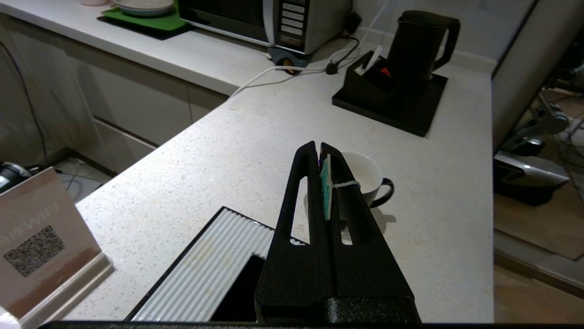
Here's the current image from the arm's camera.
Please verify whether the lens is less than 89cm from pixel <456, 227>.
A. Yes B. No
A
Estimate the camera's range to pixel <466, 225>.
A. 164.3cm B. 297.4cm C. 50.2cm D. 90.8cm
C
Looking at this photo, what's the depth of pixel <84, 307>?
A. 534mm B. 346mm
B
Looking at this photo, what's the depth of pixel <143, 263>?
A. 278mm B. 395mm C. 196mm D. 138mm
B
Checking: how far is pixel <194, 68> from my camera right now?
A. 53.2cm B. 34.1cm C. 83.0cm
C
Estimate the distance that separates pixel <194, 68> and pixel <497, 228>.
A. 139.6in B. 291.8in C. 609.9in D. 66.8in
D
